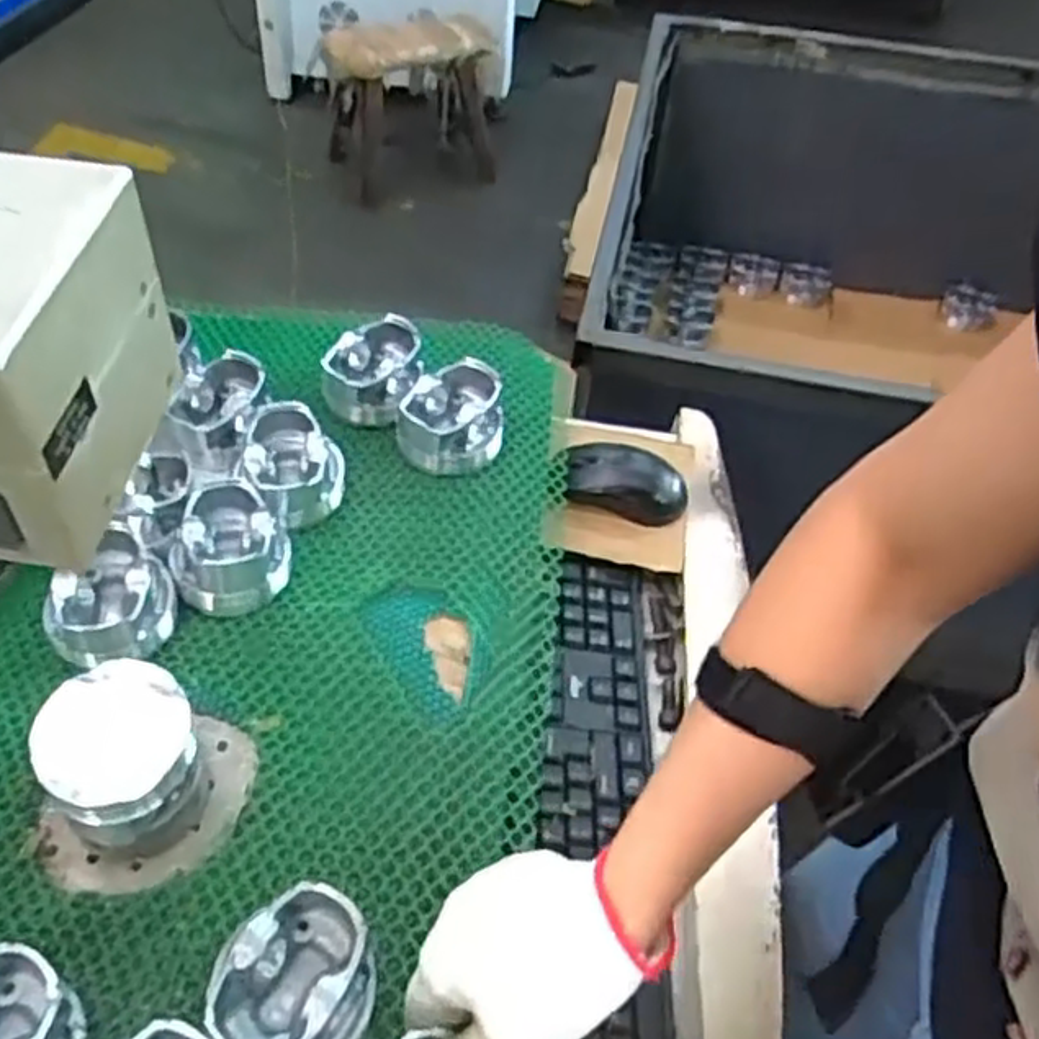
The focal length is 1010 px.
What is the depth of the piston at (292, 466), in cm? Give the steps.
Opposite edges: (252, 414), (335, 512)
Physical size ≈ 9.5 cm
Size in the image = √((335 − 252)² + (512 − 414)²) = 128 px
Distance from the camera = focal length × physical size / size in the image = 1010 × 9.5 / 128 = 75.0 cm
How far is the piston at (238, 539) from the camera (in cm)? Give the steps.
Opposite edges: (230, 477), (230, 618)
Physical size ≈ 9.6 cm
Size in the image = 618 − 477 = 141 px
Distance from the camera = focal length × physical size / size in the image = 1010 × 9.6 / 141 = 68.8 cm
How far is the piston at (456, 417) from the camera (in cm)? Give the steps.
Opposite edges: (459, 359), (459, 477)
Physical size ≈ 9.0 cm
Size in the image = 477 − 359 = 118 px
Distance from the camera = focal length × physical size / size in the image = 1010 × 9.0 / 118 = 77.0 cm
